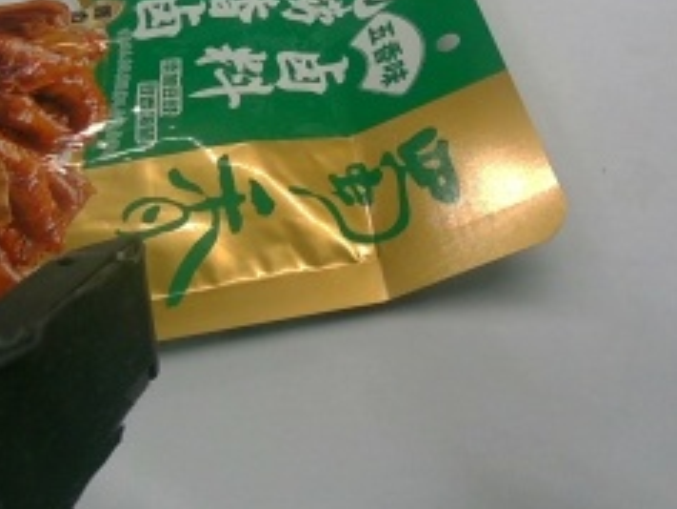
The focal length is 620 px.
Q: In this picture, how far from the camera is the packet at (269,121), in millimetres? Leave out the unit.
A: 201
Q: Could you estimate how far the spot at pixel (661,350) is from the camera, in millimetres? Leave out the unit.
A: 161
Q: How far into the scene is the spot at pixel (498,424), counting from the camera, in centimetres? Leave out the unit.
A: 15.6
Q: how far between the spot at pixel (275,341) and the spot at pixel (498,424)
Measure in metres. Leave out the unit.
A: 0.063
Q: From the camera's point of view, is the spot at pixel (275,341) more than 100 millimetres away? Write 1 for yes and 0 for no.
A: 1
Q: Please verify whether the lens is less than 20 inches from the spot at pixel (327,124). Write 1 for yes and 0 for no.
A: 1
